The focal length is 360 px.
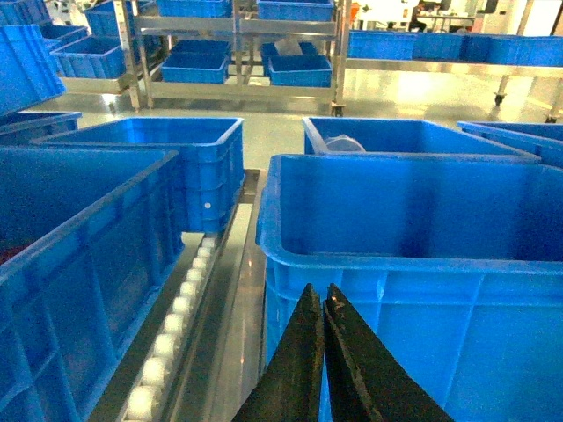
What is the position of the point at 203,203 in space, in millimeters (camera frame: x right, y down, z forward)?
(-149, -29, 624)

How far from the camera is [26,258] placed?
22.6 centimetres

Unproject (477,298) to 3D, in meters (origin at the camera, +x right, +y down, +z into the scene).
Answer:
(0.124, 0.052, 0.235)

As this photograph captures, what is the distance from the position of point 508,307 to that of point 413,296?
0.067 metres

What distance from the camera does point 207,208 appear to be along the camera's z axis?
0.628m

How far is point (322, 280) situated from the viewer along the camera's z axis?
0.229m

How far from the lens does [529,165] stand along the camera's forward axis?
21.26 inches

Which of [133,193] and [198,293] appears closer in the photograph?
[133,193]

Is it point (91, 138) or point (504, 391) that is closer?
point (504, 391)

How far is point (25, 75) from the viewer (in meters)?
0.806

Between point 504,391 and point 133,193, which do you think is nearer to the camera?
point 504,391

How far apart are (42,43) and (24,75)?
10.0 cm

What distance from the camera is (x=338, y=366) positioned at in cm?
7.6

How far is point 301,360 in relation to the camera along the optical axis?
0.072m

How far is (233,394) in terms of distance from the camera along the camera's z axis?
1.198 ft

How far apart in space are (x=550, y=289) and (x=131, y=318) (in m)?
0.403

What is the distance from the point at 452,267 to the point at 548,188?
16.95 inches

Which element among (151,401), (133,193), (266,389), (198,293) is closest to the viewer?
(266,389)

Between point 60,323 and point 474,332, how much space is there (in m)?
0.305

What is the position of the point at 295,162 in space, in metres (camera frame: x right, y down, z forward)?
(0.009, -0.085, 0.524)

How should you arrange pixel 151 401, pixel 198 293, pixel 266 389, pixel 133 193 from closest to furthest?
1. pixel 266 389
2. pixel 151 401
3. pixel 133 193
4. pixel 198 293

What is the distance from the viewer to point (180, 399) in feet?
1.275

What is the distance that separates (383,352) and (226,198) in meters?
0.625
